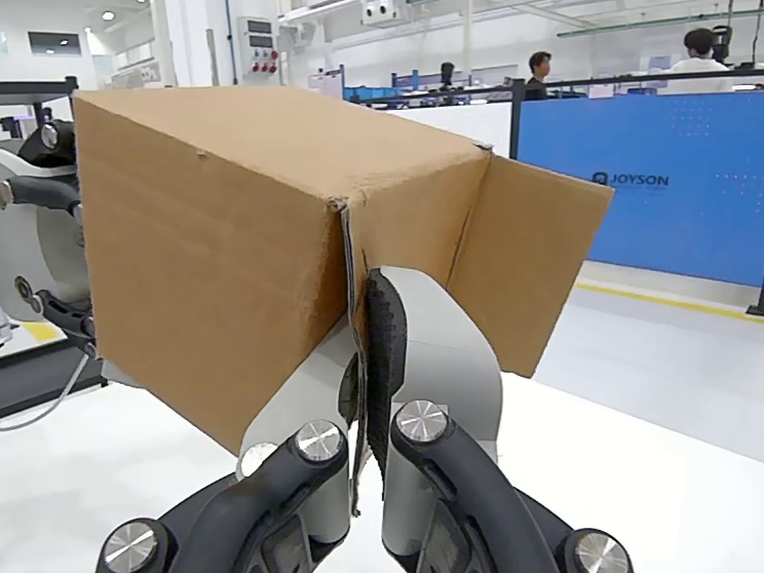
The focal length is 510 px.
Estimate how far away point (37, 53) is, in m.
5.485
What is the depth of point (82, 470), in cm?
42.7
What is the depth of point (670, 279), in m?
2.660
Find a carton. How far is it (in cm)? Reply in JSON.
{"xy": [206, 240], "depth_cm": 11.6}
